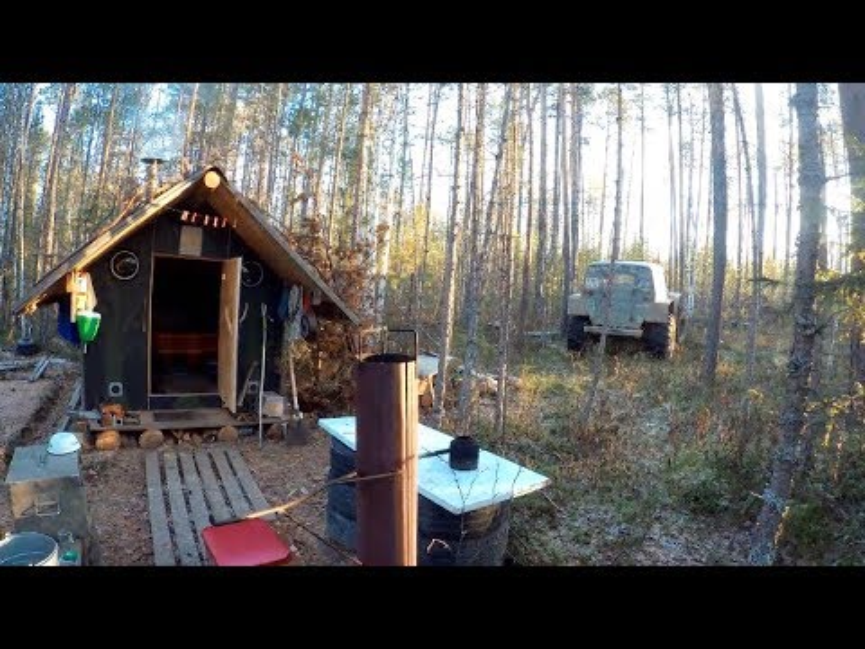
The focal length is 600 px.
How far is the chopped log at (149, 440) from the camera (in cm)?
873.4
